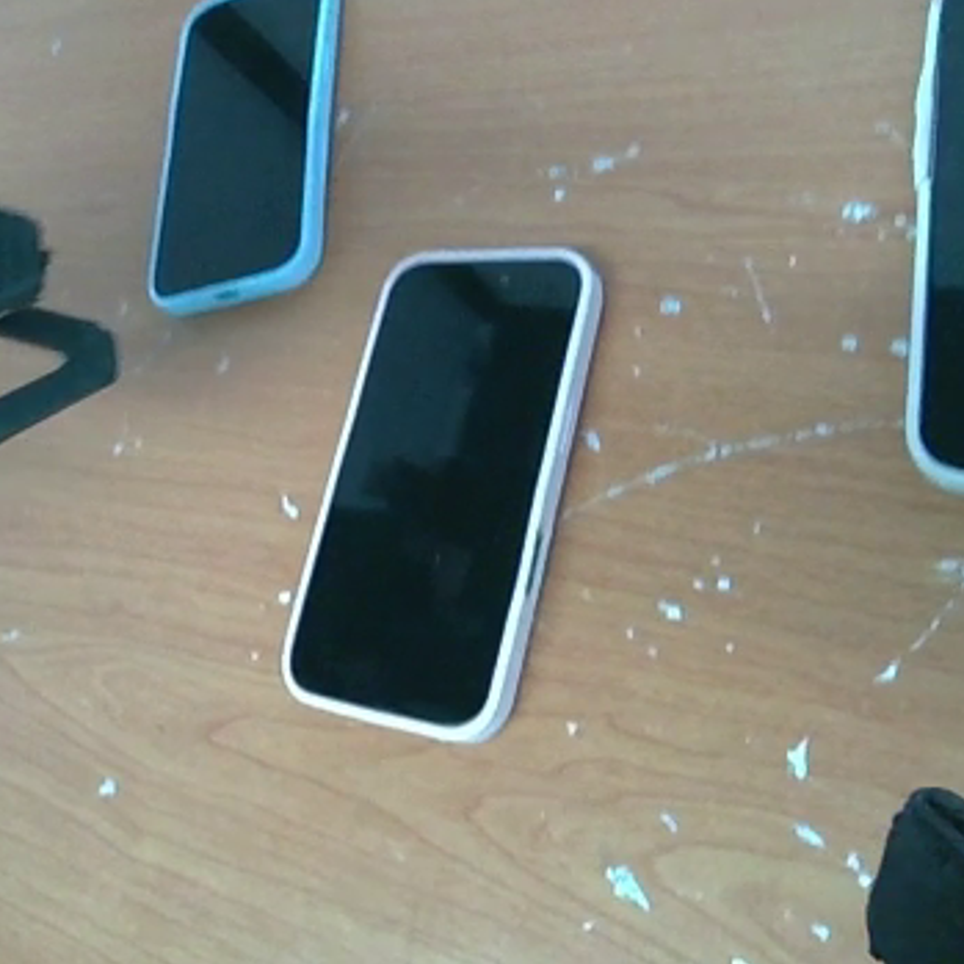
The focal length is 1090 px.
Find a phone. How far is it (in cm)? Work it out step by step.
Position in the image: (421, 578)
Edges: (386, 724), (497, 253)
Span in pixels = √((497 - 386)² + (724 - 253)²) = 484 px
True span ≈ 15.0 cm
Depth = focal length × true span / span in pixels = 1090 × 15.0 / 484 = 33.8 cm
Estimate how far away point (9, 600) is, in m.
0.424
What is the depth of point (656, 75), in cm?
35.1
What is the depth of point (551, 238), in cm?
35.1
